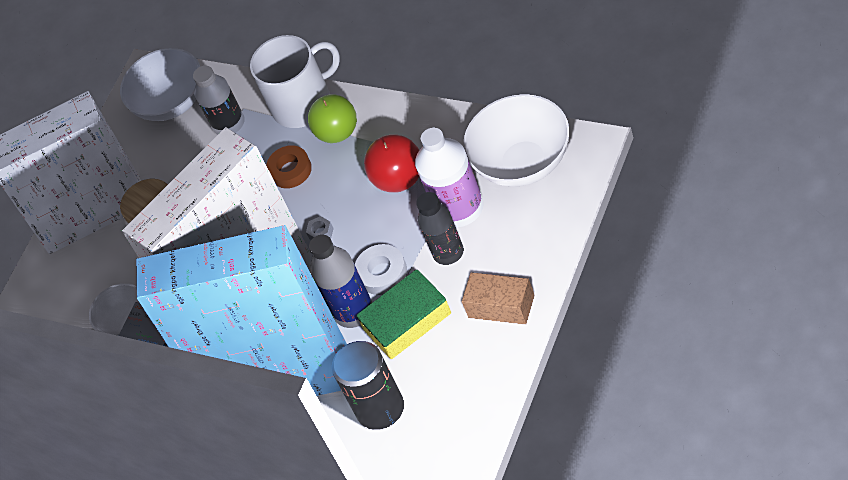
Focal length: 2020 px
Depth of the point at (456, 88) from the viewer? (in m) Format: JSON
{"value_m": 4.00}
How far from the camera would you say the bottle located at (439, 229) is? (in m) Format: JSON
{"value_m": 2.67}
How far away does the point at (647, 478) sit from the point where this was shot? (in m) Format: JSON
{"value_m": 3.41}
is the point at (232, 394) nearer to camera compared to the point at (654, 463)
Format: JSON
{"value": true}
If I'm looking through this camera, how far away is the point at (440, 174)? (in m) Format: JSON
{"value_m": 2.67}
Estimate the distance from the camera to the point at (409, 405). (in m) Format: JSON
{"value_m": 2.62}
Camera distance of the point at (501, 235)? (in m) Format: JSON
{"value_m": 2.74}
